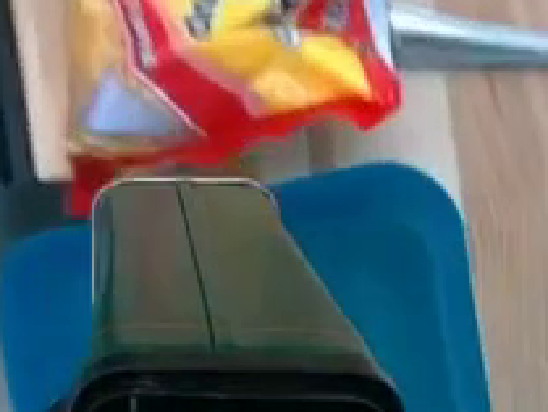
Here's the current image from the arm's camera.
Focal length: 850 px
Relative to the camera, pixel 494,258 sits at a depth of 10.7 inches.
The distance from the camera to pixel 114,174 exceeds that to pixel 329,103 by 1.3 inches.
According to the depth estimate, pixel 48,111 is 11.8 inches from the camera.
